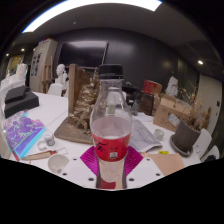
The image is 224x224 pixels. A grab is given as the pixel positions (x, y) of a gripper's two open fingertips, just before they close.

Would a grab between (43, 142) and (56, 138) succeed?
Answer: Yes

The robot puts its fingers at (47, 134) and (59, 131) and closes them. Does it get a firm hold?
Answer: No

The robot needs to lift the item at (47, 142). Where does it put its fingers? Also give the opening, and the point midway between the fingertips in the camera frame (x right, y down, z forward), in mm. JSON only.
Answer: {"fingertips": [[42, 140], [55, 137]], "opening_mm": 81, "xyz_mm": [-321, 138, 338]}

